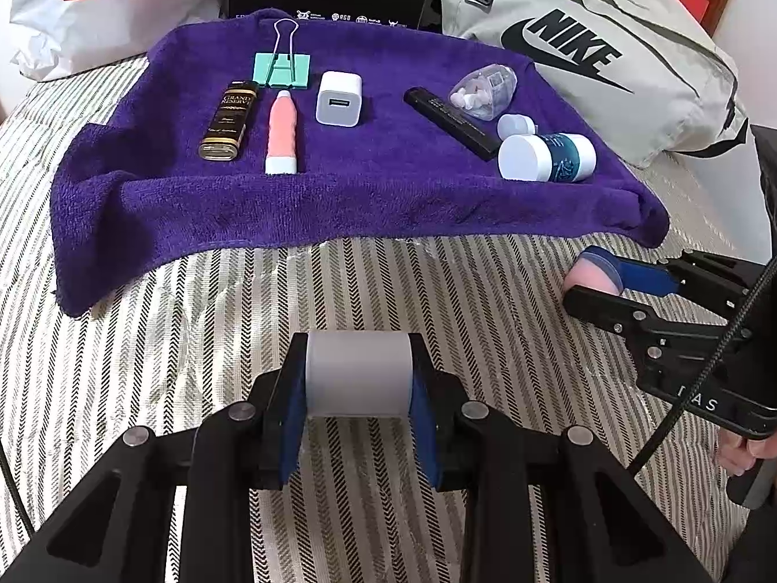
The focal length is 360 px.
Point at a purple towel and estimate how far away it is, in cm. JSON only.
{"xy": [135, 200], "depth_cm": 12.5}
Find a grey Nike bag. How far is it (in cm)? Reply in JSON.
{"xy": [620, 48], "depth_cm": 23.0}
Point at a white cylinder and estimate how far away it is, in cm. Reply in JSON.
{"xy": [360, 375], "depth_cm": 9.9}
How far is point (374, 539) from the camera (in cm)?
9.7
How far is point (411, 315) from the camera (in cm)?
15.5
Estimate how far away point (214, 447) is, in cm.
6.3
